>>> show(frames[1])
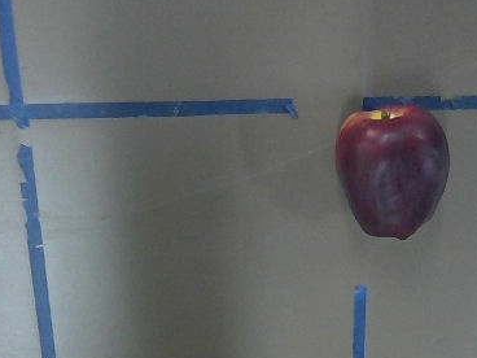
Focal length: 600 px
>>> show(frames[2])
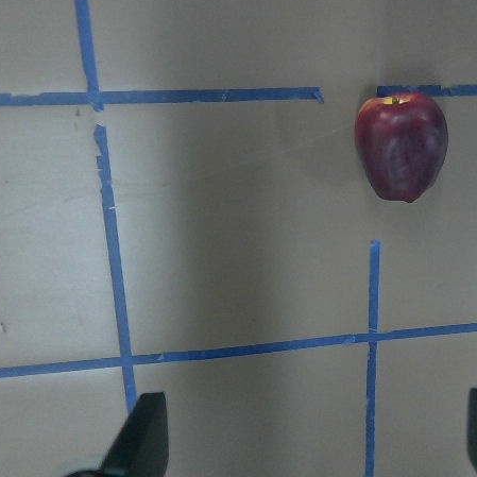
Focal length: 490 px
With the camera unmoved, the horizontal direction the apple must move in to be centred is left.
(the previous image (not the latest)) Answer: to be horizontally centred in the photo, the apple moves left.
